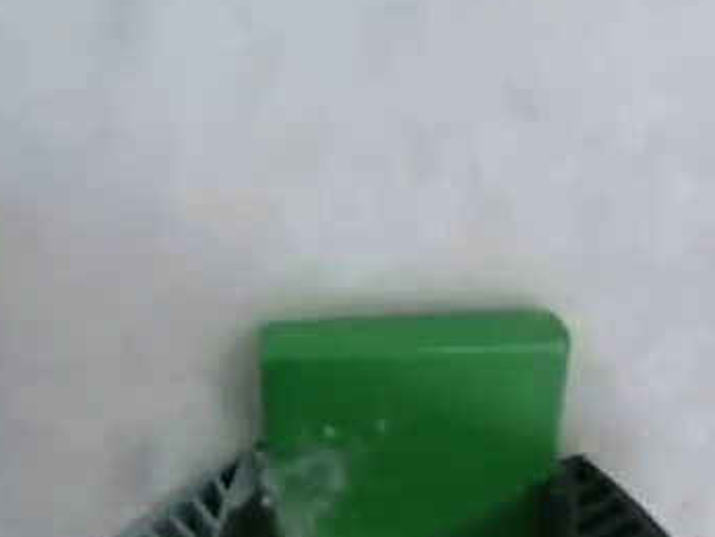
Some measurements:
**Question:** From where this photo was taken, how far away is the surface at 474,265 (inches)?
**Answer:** 4.2 in

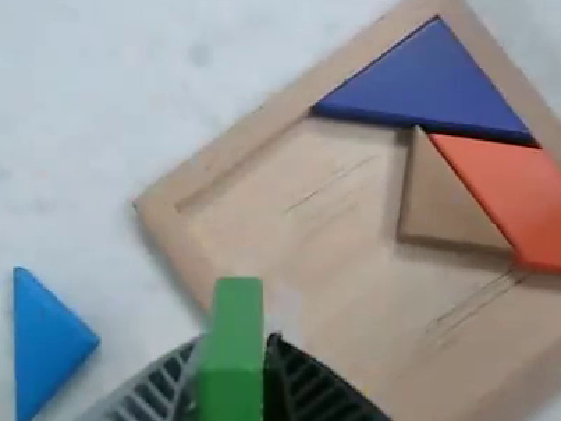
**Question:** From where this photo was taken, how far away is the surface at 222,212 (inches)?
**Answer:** 8.0 in

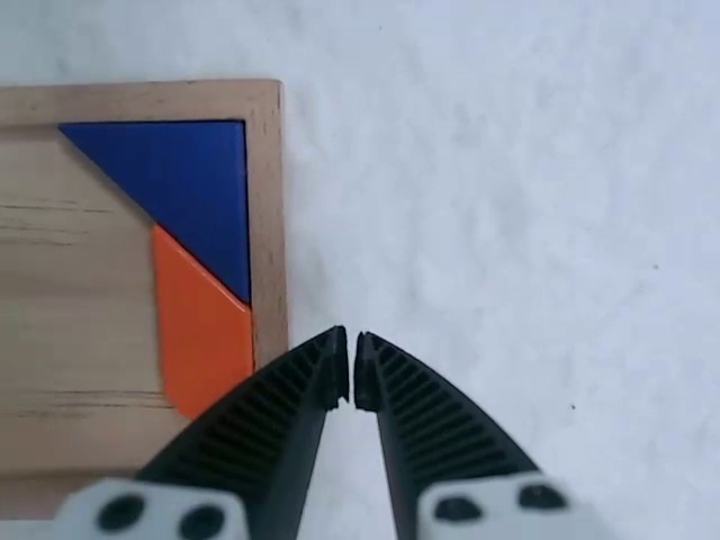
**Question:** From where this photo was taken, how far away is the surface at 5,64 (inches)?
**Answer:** 5.4 in

